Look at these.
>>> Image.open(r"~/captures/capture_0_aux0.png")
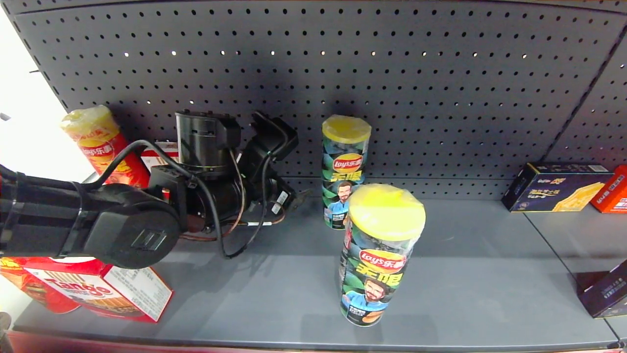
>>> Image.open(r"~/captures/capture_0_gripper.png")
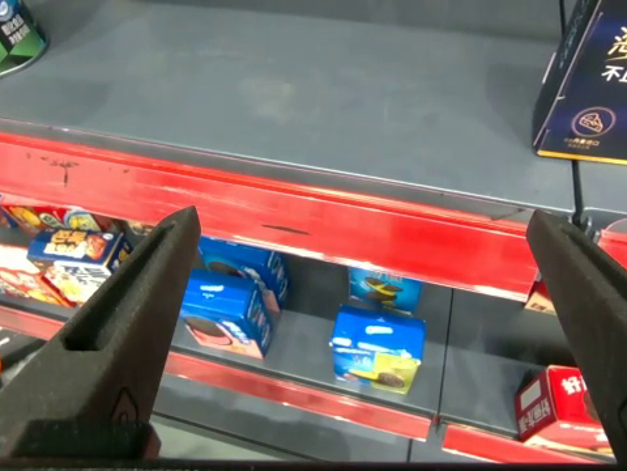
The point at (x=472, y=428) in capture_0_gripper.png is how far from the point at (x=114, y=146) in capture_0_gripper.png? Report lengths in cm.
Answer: The distance is about 52.0 cm.
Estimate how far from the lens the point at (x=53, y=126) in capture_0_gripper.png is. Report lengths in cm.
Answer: The point at (x=53, y=126) in capture_0_gripper.png sits about 25.8 cm away.
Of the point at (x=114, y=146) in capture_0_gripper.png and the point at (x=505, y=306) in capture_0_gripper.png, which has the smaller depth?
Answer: That would be the point at (x=114, y=146) in capture_0_gripper.png.
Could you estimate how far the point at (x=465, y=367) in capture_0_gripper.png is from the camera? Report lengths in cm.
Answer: 57.3 cm.
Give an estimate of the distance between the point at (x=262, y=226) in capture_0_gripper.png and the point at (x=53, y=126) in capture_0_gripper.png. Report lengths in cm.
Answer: Roughly 13.9 cm.
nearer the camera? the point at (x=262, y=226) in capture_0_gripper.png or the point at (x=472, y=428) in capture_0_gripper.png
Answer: the point at (x=262, y=226) in capture_0_gripper.png
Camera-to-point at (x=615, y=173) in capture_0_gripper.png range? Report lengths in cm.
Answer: Estimated at 20.4 cm.
